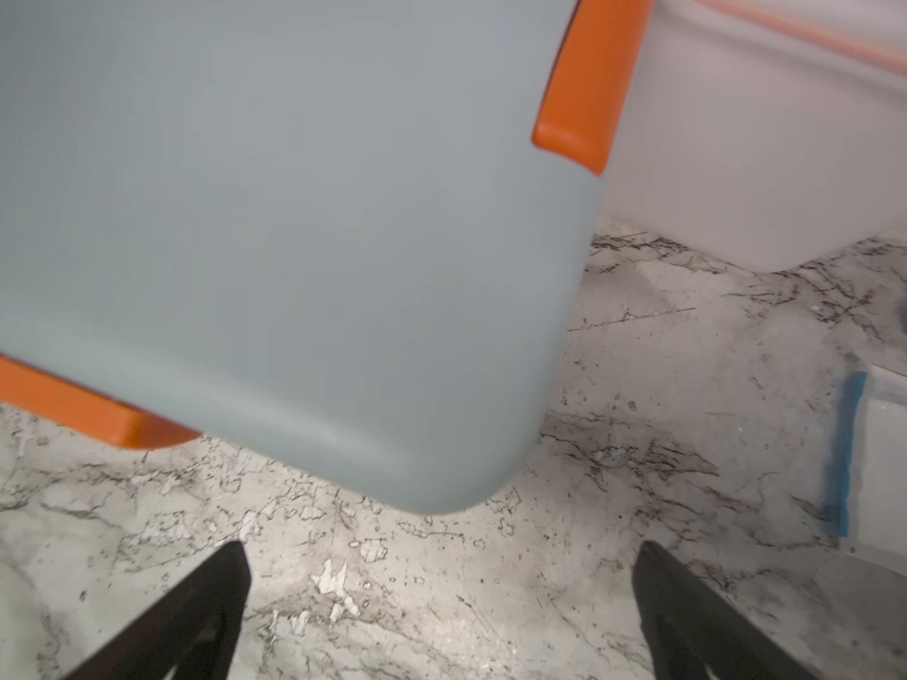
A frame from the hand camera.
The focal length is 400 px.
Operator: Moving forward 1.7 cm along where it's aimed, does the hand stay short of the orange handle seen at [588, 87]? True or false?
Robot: True
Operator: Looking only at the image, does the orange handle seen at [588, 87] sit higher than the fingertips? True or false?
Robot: True
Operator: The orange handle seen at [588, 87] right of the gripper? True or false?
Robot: True
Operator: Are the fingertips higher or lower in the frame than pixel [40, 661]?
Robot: Higher
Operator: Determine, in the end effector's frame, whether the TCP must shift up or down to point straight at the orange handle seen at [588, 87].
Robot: Up
